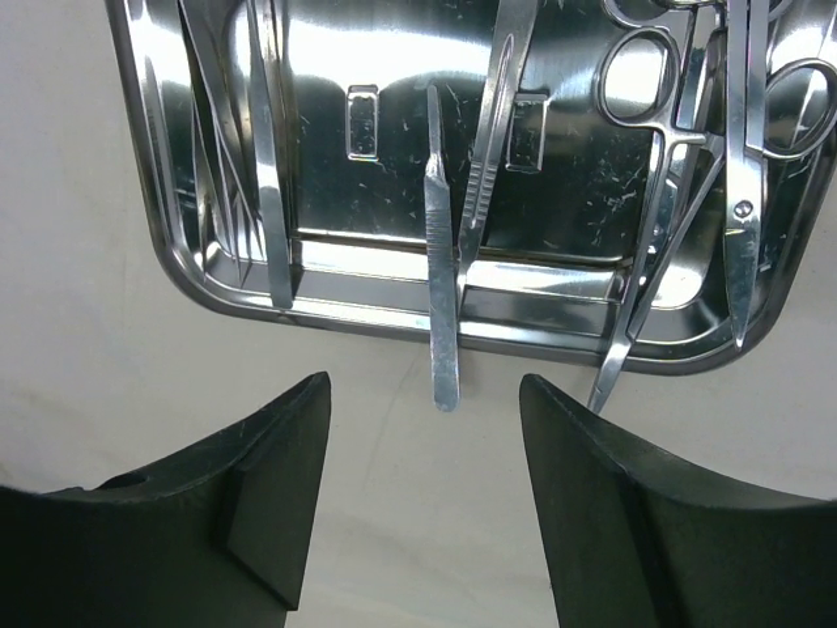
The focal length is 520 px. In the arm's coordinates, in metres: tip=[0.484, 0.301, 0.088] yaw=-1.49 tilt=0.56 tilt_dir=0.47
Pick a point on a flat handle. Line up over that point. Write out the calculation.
Flat handle: pixel (444, 302)
Spot straight below the gripper: (461, 312)
Gap right in the image ≈ -0.006 m
Gap up in the image ≈ 0.005 m
Image right, in the arm's axes = (cos(yaw), sin(yaw)) = (cos(-1.49), sin(-1.49)) = (0.081, -0.997)
Image up, in the arm's axes = (-sin(yaw), cos(yaw)) = (0.997, 0.081)
Move = gap right × image right + gap up × image up = -0.006 × (0.081, -0.997) + 0.005 × (0.997, 0.081) = (0.004, 0.006) m
Target = tip + move = (0.484, 0.301) + (0.004, 0.006) = (0.488, 0.307) m
Length of the move = √(0.004² + 0.006²) = 0.007 m
Already lined up (within 0.02 m)? 0.007 < 0.02, so yes
